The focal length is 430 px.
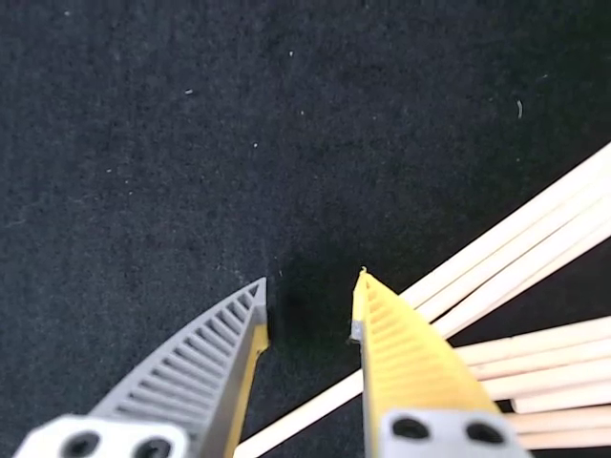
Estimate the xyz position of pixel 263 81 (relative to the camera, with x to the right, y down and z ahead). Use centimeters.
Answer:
(-0.9, -4.1, 12.5)

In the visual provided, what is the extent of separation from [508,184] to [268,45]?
0.258ft

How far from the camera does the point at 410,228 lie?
0.126m

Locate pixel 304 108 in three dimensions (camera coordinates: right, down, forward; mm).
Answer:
(3, -33, 125)

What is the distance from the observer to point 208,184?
0.422 feet

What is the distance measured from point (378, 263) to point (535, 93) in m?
0.064

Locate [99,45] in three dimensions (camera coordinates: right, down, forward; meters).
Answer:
(-0.057, -0.052, 0.127)

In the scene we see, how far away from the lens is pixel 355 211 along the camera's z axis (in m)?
0.127

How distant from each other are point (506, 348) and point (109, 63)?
141 mm

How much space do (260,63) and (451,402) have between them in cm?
9.8

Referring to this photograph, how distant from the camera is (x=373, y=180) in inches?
4.94

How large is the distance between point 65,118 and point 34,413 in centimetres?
9.4

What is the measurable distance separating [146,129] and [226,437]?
3.43 inches

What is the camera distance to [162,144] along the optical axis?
0.128 meters

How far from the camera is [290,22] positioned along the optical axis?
0.403 feet

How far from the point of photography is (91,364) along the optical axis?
0.136 meters

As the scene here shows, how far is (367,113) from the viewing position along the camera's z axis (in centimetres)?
12.4

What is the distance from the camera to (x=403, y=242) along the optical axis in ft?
0.415
